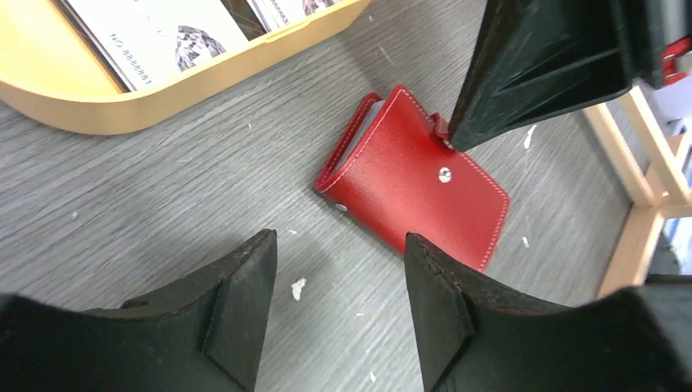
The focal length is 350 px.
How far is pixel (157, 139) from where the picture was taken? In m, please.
0.150 m
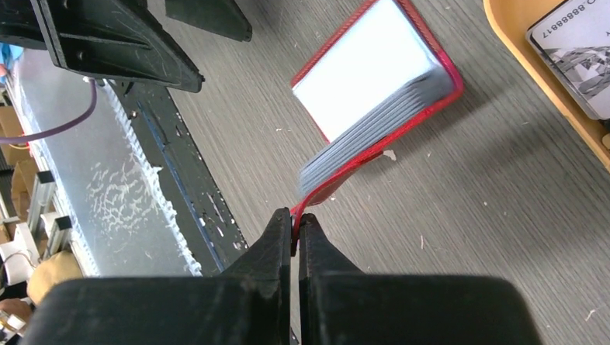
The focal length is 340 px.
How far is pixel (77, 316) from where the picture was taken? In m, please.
0.032 m
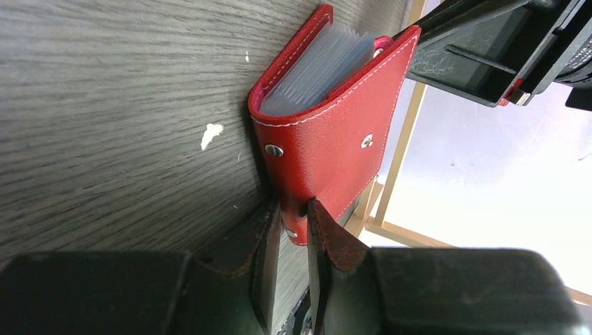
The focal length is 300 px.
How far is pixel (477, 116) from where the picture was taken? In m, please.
0.537 m
